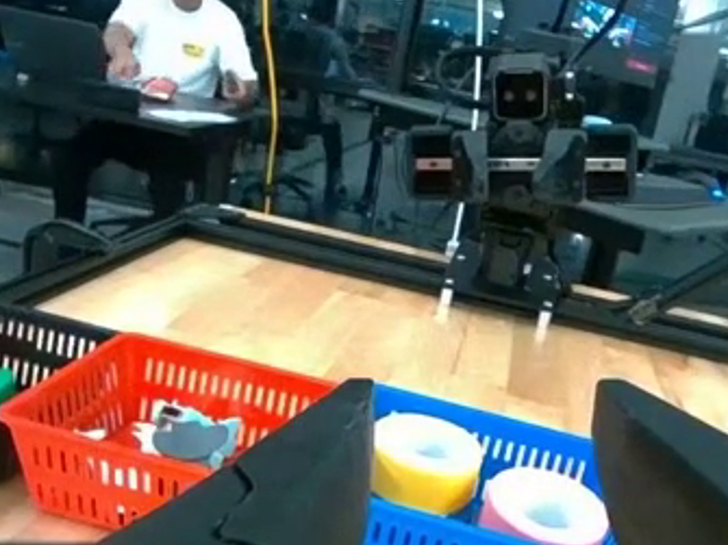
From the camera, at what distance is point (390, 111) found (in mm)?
1514

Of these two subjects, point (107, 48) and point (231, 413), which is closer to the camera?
point (231, 413)

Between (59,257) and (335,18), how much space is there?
288.7 cm

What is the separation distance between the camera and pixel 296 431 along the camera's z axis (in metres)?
0.084

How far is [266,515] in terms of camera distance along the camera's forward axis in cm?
6.4

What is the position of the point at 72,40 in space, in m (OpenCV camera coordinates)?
(-0.862, -0.692, 2.171)

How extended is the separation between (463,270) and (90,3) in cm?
342.2

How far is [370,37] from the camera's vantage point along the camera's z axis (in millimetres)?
3296

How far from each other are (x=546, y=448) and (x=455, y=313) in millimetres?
338

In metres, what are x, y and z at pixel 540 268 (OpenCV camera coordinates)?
(0.194, -0.005, 0.761)

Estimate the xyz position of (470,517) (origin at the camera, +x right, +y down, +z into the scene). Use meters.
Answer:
(0.057, 0.131, 0.368)

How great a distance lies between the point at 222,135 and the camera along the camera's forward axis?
230.6 centimetres

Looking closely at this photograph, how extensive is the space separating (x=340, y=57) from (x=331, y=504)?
3.419m

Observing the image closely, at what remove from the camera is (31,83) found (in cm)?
218.6

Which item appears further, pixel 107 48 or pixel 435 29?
pixel 107 48

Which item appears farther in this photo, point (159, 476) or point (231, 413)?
point (231, 413)

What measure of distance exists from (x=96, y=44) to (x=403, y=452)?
6.914 feet

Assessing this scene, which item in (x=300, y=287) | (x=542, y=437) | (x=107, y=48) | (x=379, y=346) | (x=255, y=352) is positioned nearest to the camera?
(x=542, y=437)

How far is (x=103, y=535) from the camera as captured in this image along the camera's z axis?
13.70 inches

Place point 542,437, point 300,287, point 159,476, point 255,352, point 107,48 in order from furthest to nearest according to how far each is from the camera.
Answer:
1. point 107,48
2. point 300,287
3. point 255,352
4. point 542,437
5. point 159,476

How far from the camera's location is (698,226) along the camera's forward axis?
1.140 meters

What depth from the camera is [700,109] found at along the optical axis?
328.7 centimetres

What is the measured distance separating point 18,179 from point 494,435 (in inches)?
143.14
